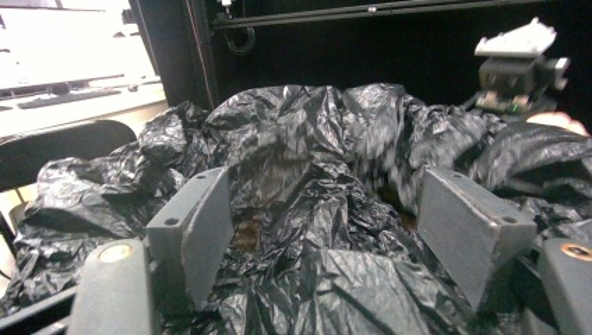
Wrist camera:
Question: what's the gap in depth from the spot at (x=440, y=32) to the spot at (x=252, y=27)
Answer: 0.42 metres.

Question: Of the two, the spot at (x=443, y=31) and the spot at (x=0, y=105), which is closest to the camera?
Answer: The spot at (x=443, y=31).

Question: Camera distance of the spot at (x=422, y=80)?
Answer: 1.17 metres.

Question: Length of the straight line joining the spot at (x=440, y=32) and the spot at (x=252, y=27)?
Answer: 0.87 metres.

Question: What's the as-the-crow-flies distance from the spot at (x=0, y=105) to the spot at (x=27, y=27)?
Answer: 0.42 metres.

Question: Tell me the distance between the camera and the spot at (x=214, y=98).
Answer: 1.63 metres.

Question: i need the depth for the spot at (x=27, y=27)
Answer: 1.51 metres.

